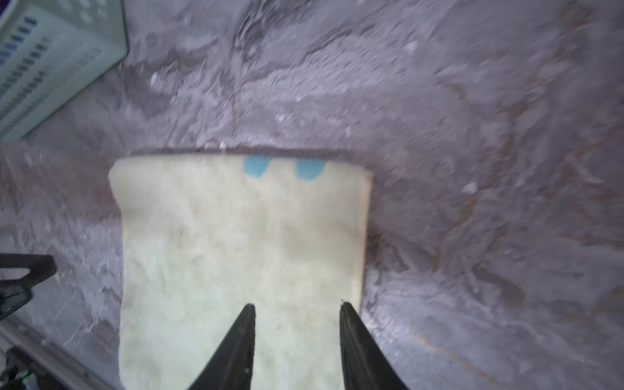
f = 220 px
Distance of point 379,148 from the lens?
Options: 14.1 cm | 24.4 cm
14.1 cm

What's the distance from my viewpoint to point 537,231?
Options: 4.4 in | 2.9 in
4.4 in

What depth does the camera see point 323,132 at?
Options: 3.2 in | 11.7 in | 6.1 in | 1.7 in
6.1 in

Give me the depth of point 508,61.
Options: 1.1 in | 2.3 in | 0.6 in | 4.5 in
4.5 in

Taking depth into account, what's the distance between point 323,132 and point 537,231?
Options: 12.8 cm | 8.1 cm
12.8 cm

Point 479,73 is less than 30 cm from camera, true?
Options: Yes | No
Yes

